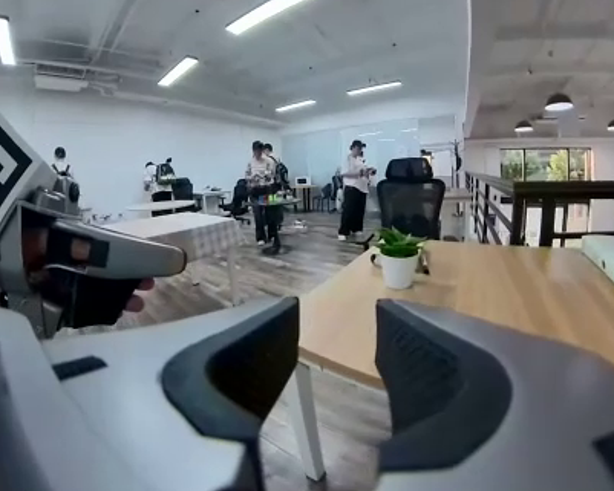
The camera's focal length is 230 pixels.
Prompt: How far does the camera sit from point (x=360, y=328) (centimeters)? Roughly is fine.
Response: 48 cm

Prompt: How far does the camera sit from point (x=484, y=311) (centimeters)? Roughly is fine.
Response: 44 cm

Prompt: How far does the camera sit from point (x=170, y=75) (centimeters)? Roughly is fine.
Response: 288 cm

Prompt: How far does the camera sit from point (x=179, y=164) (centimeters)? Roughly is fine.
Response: 494 cm

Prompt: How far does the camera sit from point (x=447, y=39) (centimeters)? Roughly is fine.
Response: 269 cm

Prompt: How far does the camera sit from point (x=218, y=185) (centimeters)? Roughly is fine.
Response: 580 cm

